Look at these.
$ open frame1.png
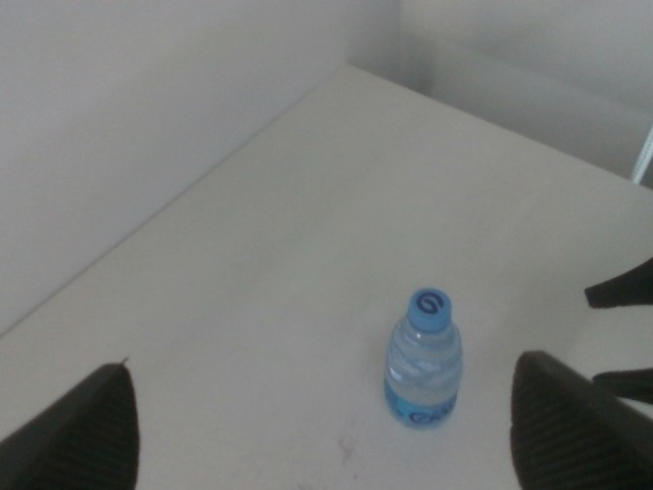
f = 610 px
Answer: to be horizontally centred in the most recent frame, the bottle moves left.
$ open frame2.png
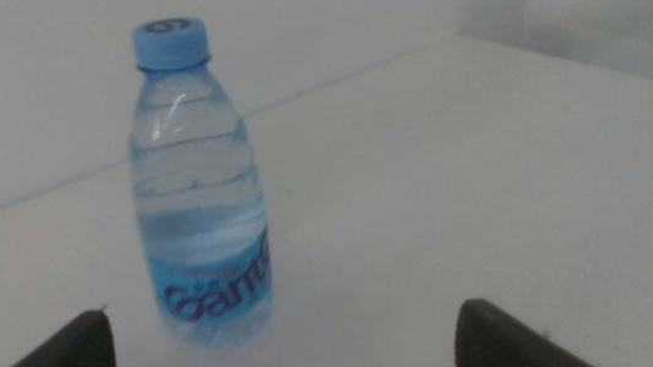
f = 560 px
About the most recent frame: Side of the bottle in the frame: left.
